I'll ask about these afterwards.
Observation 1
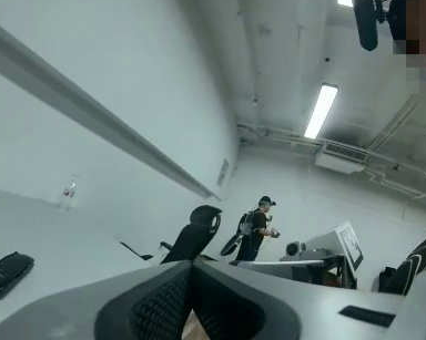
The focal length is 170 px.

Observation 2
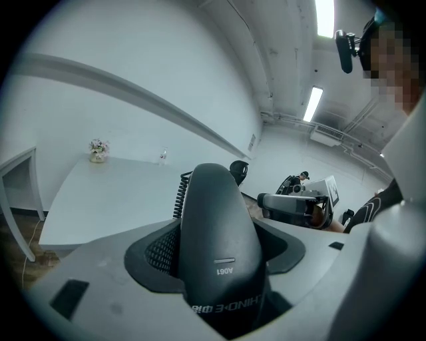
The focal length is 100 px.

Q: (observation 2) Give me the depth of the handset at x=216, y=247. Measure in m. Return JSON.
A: {"answer_m": 0.07}
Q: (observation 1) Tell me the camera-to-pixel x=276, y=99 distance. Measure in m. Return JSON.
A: {"answer_m": 2.87}
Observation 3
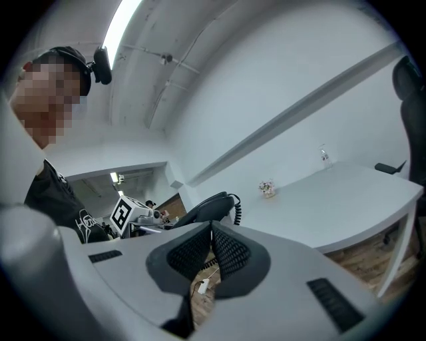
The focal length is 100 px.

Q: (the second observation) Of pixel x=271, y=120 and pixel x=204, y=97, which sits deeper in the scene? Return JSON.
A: {"answer": "pixel x=271, y=120"}
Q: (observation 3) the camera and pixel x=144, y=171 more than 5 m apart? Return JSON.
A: {"answer": false}
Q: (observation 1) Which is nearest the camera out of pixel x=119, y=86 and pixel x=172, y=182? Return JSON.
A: {"answer": "pixel x=119, y=86"}
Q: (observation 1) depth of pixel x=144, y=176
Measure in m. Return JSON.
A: {"answer_m": 1.66}
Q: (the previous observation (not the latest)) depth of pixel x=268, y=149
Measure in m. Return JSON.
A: {"answer_m": 3.65}
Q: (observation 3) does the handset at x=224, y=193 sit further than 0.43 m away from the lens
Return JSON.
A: {"answer": false}
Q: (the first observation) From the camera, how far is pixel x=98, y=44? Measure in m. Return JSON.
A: {"answer_m": 0.75}
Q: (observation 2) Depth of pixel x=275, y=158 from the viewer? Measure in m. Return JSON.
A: {"answer_m": 3.49}
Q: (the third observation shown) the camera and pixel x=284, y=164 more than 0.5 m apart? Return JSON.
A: {"answer": true}
